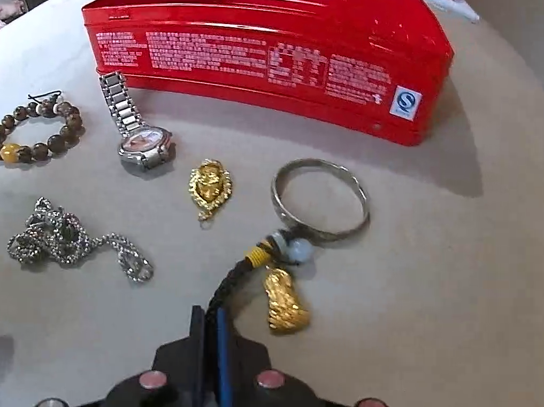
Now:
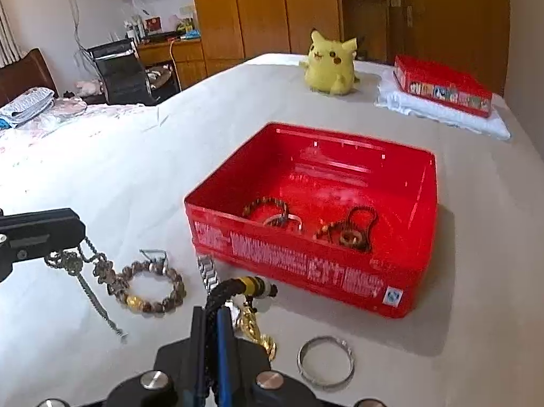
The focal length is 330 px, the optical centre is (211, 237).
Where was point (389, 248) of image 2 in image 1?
hidden
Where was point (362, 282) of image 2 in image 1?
[358, 78]
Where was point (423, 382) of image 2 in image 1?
[473, 234]
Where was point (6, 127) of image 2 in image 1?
out of view
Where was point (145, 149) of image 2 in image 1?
[53, 16]
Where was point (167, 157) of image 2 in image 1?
[76, 16]
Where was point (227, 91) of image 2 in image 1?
out of view
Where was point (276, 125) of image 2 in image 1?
out of view
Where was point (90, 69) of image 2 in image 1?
out of view
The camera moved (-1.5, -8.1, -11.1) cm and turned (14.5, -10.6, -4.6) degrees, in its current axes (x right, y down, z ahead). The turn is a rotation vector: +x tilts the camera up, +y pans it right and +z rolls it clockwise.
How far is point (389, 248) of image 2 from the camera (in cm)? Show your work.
Same point in image 1: hidden, so can't triangulate
Estimated depth ≈ 33.7 cm
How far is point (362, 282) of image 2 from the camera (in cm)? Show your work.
Same point in image 1: (358, 78)
Lens distortion: too large to triangulate
Estimated depth ≈ 26.6 cm
